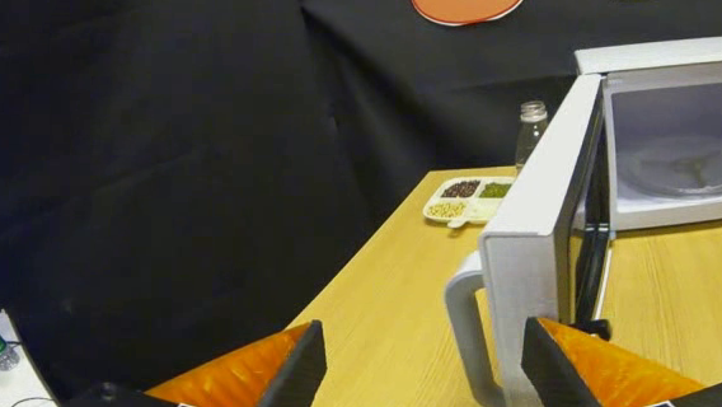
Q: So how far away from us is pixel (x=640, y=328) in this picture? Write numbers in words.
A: Thirty-one centimetres
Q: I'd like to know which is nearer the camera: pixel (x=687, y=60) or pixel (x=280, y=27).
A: Pixel (x=687, y=60)
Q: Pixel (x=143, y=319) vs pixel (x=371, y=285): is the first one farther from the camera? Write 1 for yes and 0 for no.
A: 1
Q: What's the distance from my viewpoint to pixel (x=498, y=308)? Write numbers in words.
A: Seventeen centimetres
